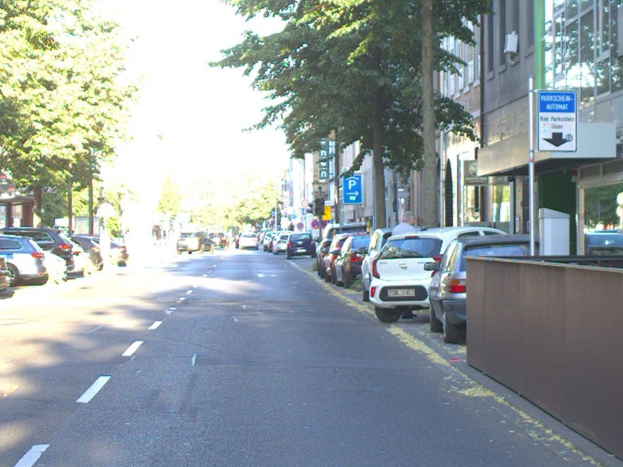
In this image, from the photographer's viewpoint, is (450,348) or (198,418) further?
(450,348)

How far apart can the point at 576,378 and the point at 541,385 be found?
6.43 feet

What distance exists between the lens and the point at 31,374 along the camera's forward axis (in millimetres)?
18962

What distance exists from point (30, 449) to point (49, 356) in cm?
942

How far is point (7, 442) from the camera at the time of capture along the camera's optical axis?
42.5 feet

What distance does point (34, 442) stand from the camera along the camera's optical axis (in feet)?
42.0

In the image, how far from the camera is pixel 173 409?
15.2m

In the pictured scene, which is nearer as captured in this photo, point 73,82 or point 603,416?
point 603,416

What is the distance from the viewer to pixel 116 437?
1326cm

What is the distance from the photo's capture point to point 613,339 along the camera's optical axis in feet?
44.0

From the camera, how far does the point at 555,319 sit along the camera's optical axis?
16205 millimetres

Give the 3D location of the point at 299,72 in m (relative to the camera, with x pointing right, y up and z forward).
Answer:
(-0.31, 4.10, 48.94)

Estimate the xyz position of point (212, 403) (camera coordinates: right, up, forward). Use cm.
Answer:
(-83, -141, 1585)

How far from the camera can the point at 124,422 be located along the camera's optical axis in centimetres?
1417

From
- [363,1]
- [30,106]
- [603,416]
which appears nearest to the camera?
[603,416]

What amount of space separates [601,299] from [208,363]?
729 centimetres

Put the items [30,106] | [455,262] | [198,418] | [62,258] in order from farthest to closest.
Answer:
[62,258] → [30,106] → [455,262] → [198,418]

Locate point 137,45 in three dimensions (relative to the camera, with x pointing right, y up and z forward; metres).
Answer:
(-6.21, 6.67, 67.67)

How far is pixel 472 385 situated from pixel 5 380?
454 cm

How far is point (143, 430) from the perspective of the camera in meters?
13.8

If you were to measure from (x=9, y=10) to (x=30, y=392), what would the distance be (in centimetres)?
1872

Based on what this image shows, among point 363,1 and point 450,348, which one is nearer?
point 450,348

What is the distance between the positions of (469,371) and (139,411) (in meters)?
6.17
